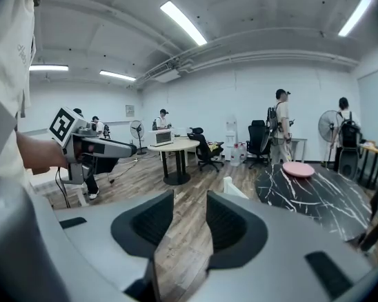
(1) What's the depth of the spot at 245,149 in this frame?
a) 3.86 metres b) 1.21 metres c) 1.78 metres d) 2.62 metres
Solution: d) 2.62 metres
(2) Give me the depth of the spot at 109,184.
a) 1.00 metres b) 0.54 metres c) 3.41 metres d) 1.85 metres
Solution: d) 1.85 metres
(3) Find out if the spot at 198,180 is farther than 4.1 metres from the camera
a) No b) Yes
Solution: a) No
(4) Order the spot at 266,59 and the spot at 195,118 by distance to the camera: which is closest?
a) the spot at 266,59 b) the spot at 195,118
Solution: a) the spot at 266,59
(5) Tell me the distance from the viewpoint to the spot at 95,106.
a) 0.41 metres b) 0.79 metres c) 2.98 metres d) 1.54 metres
Solution: c) 2.98 metres
(6) i need the depth for the spot at 171,61
a) 1.20 metres b) 2.54 metres
Solution: b) 2.54 metres
(7) How far from the spot at 245,149 is the spot at 171,61?
a) 2.33 metres b) 3.44 metres
Solution: b) 3.44 metres
